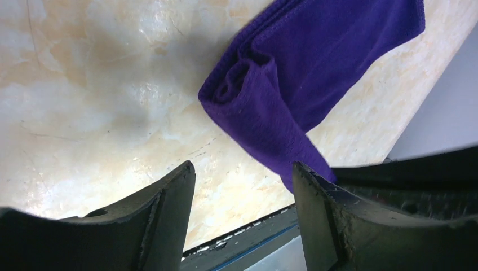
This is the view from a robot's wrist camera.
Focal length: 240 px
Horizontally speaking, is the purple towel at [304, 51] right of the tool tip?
yes
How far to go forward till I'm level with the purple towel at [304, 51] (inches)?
3.9 inches
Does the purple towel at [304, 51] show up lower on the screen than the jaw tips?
no
